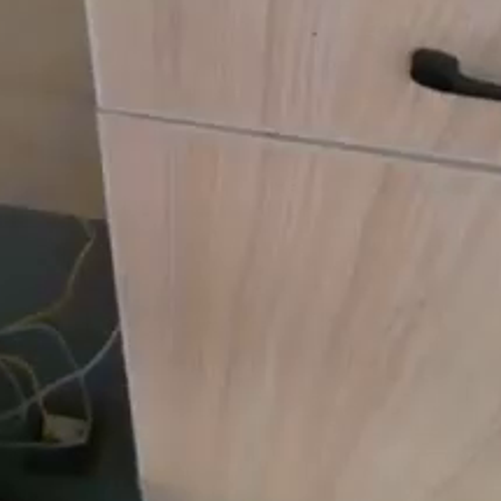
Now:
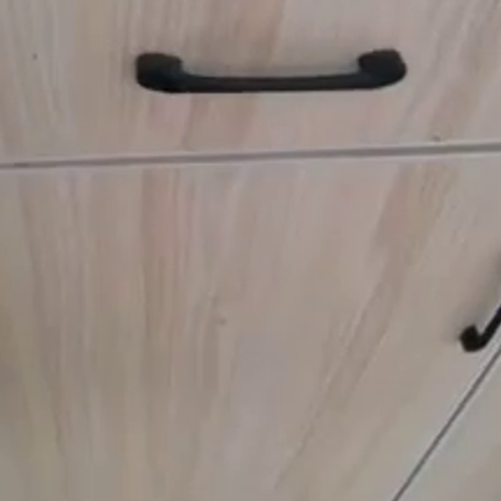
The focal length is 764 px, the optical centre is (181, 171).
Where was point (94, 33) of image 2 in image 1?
[378, 21]
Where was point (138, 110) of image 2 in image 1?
[401, 103]
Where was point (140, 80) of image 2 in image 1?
[413, 74]
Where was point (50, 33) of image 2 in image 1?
[334, 14]
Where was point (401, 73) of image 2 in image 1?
out of view
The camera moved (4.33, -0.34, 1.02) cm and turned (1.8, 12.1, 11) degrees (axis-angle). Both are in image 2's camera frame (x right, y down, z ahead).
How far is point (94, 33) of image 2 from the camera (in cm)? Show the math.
In image 1: (378, 21)
Lens distortion: small
Without the rotation = (378, 21) rotated by (-1.8, -12.1, -11) degrees = (184, 31)
Disparity in x = 184 - 94 = 90 px
Pixels from centre = 184 - 181 = 3 px
Depth = (focal length × move right - pixels from centre × move ahead) / disparity = (764 × 4.33 - 3 × 1.02) / 90 = (3308.12 - 3.06) / 90 = 3305.06 / 90 = 36.7 cm
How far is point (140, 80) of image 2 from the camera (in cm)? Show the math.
In image 1: (413, 74)
Lens distortion: small
Without the rotation = (413, 74) rotated by (-1.8, -12.1, -11) degrees = (226, 76)
Disparity in x = 226 - 140 = 86 px
Pixels from centre = 226 - 181 = 45 px
Depth = (focal length × move right - pixels from centre × move ahead) / disparity = (764 × 4.33 - 45 × 1.02) / 86 = (3308.12 - 45.9) / 86 = 3262.22 / 86 = 37.9 cm
